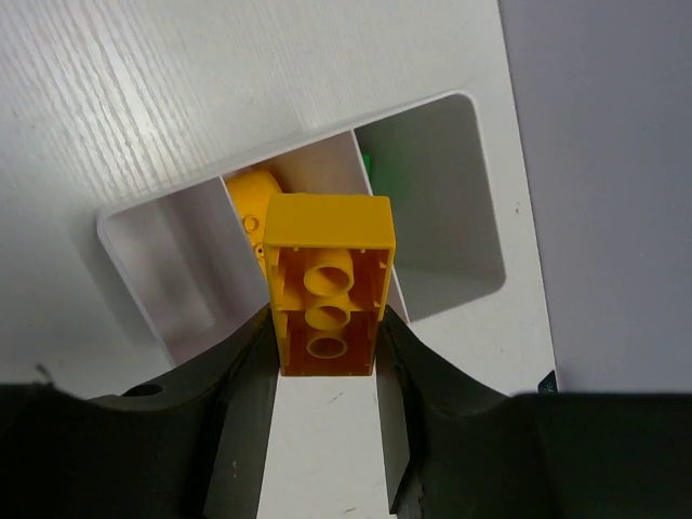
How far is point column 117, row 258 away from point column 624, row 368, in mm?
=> Somewhere around 460 millimetres.
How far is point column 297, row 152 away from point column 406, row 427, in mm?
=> Somewhere around 156 millimetres.
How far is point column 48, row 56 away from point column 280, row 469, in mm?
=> Somewhere around 290 millimetres.
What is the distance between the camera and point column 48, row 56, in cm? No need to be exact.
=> Its depth is about 20 centimetres.
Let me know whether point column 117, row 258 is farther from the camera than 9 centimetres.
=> yes
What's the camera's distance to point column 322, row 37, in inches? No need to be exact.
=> Its depth is about 11 inches.
